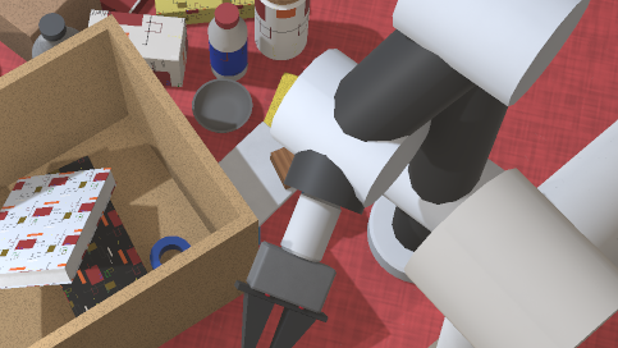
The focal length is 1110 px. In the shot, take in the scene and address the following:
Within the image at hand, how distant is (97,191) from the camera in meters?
1.29

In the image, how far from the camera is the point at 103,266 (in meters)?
1.33

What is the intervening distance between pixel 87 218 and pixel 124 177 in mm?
170

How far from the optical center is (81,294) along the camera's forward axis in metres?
1.32

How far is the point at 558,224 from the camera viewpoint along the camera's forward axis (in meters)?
0.68

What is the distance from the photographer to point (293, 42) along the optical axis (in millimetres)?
1449

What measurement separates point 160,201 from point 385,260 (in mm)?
294

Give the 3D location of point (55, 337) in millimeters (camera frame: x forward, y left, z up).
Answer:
(1101, 256, -165)

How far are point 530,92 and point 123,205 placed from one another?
55.2cm

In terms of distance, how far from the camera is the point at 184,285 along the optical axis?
3.916ft

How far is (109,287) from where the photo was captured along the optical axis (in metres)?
1.32

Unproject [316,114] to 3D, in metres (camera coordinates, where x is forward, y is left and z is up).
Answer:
(0.979, -0.007, 0.052)

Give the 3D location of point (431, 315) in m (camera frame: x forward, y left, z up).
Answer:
(1.357, -0.150, -0.172)

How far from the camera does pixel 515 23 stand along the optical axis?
80.7cm

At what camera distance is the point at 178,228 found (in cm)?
138.4
